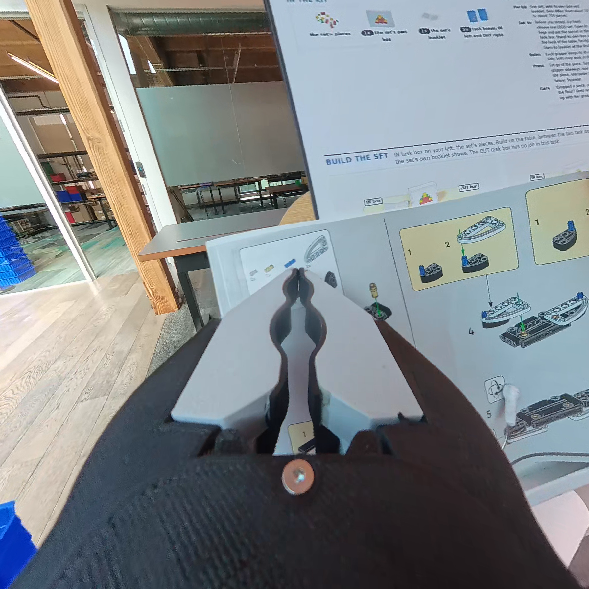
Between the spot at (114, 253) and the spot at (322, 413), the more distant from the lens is the spot at (114, 253).
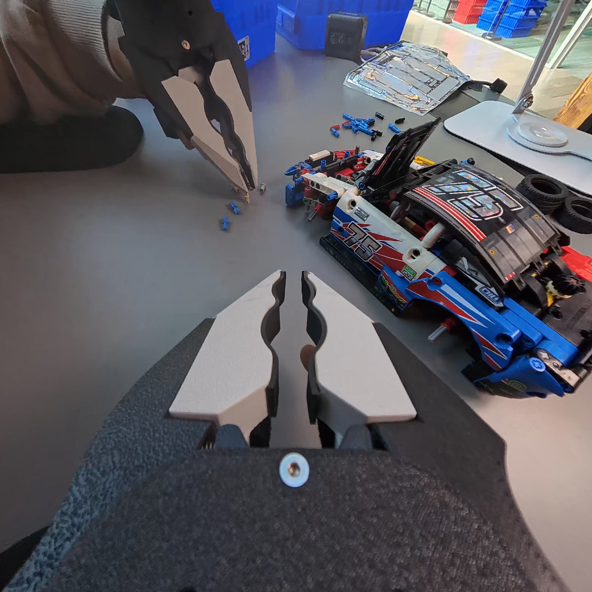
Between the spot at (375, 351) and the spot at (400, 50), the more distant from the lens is the spot at (400, 50).
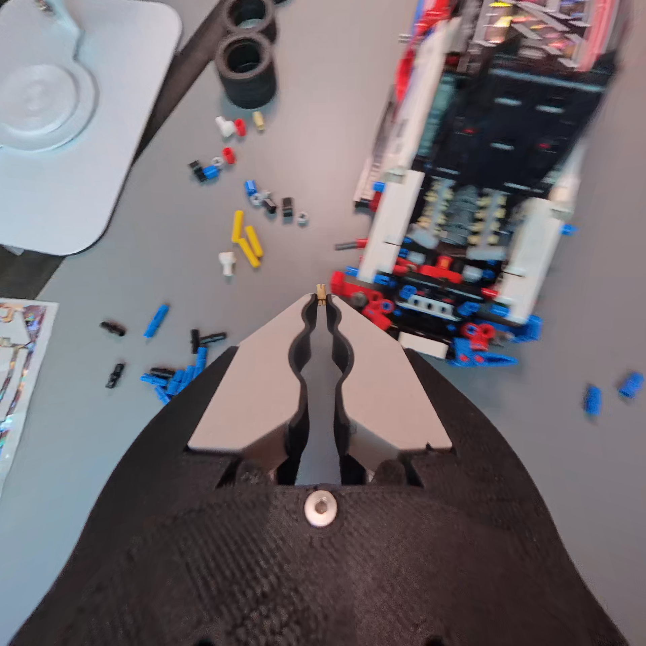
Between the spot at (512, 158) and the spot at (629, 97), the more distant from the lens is the spot at (629, 97).
